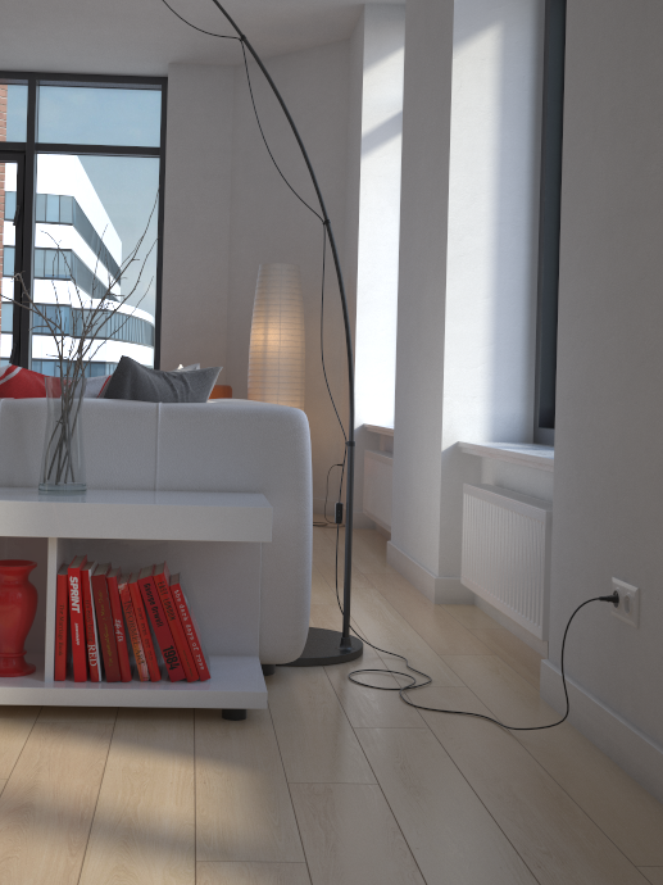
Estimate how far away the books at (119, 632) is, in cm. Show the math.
Edge pixels: (111, 568), (129, 681)
Physical size ≈ 27.2 cm
Size in the image = sqrt((129 - 111)^2 + (681 - 568)^2) = 114 px
Focal length ≈ 1140 px
Distance = focal length * physical size / size in the image = 1140 * 27.2 / 114 = 272.0 cm
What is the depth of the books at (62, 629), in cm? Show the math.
Edge pixels: (62, 566), (60, 680)
Physical size ≈ 27.2 cm
Size in the image = sqrt((62 - 60)^2 + (680 - 566)^2) = 114 px
Distance = focal length * physical size / size in the image = 1140 * 27.2 / 114 = 272.0 cm
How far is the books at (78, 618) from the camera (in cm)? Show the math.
Edge pixels: (77, 556), (77, 682)
Physical size ≈ 30.1 cm
Size in the image = 682 - 556 = 126 px
Distance = focal length * physical size / size in the image = 1140 * 30.1 / 126 = 272.3 cm
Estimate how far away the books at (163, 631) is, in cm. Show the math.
Edge pixels: (143, 568), (176, 681)
Physical size ≈ 28.3 cm
Size in the image = sqrt((176 - 143)^2 + (681 - 568)^2) = 118 px
Distance = focal length * physical size / size in the image = 1140 * 28.3 / 118 = 273.4 cm
